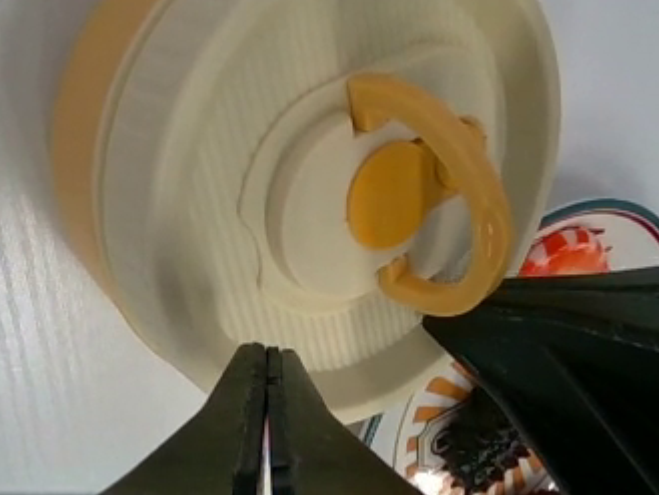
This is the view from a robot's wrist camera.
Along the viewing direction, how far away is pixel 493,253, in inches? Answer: 6.2
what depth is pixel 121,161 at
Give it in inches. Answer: 5.8
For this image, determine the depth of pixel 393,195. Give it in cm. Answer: 17.3
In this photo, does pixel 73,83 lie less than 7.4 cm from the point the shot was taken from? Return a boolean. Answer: false
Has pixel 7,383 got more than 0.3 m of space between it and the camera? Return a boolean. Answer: false
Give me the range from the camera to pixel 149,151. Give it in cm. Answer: 14.0
